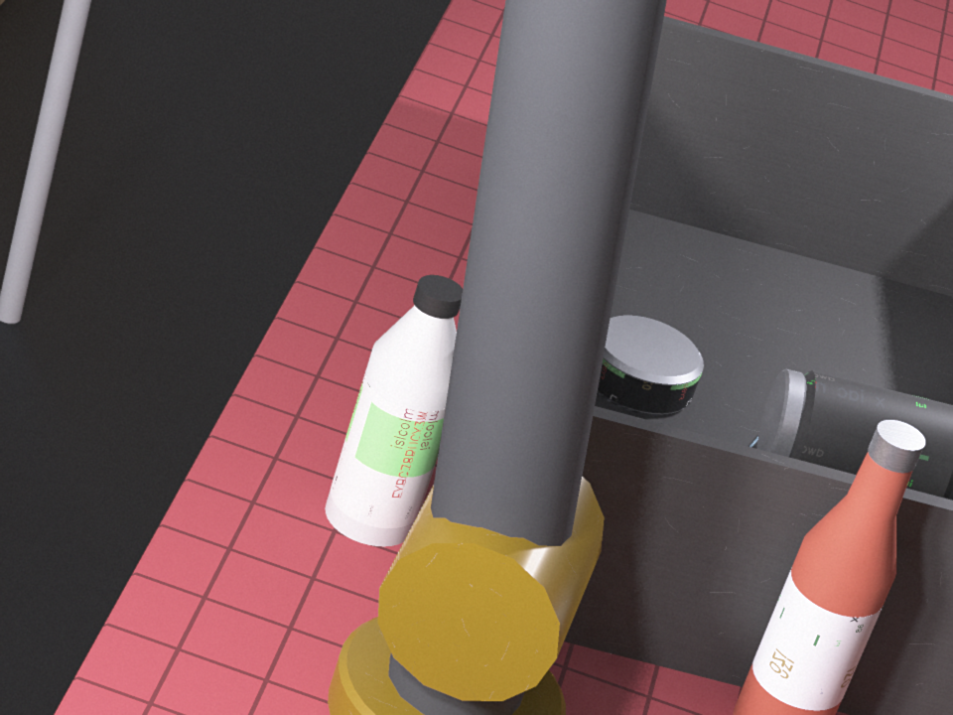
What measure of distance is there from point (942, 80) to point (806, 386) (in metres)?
0.794

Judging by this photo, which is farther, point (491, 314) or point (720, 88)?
point (720, 88)

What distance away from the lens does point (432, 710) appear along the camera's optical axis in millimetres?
1718

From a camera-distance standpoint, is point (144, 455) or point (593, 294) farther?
point (144, 455)

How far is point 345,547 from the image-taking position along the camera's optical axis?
1.897 meters

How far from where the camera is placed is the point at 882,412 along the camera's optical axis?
2.043 meters

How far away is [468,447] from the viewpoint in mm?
1632

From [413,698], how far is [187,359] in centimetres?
171.4

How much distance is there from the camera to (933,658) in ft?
6.121

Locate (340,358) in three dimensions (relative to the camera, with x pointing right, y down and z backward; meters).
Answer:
(-0.097, 0.001, -2.082)

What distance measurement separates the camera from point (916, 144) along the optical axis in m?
2.332

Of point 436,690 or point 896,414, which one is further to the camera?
point 896,414

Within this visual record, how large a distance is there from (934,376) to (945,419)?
23.5cm

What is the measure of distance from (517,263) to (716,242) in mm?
824

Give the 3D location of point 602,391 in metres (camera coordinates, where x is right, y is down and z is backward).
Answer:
(0.091, 0.025, -2.121)

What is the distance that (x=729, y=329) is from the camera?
225.9 centimetres

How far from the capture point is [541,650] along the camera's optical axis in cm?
165.7
